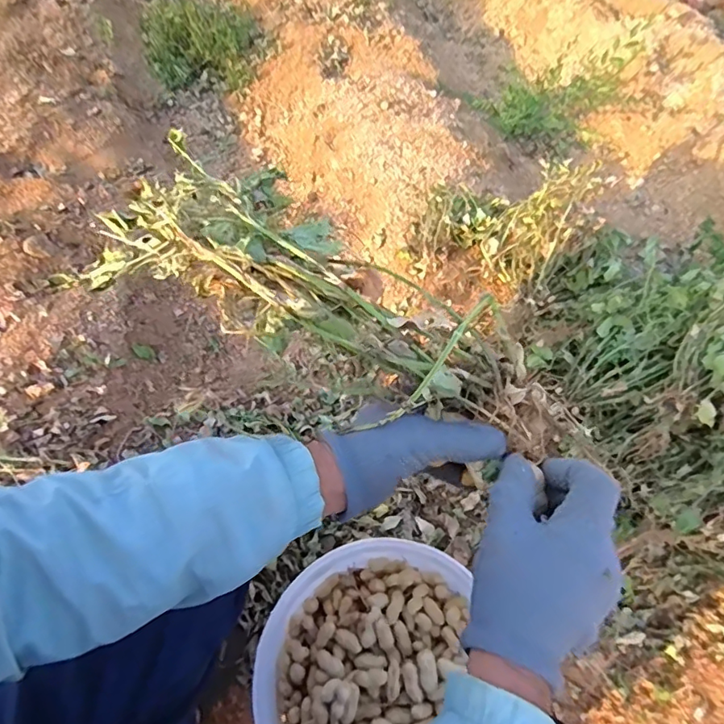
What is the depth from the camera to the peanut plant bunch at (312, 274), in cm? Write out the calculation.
Edge pixels: (100, 231), (544, 408)
True size parallel to the image plane: about 34.0 cm
Size in the image = sqrt((544 - 100)^2 + (408 - 231)^2) = 478 px
Focal length: about 510 px
Depth = focal length * true size / size in the image = 510 * 34.0 / 478 = 36.3 cm
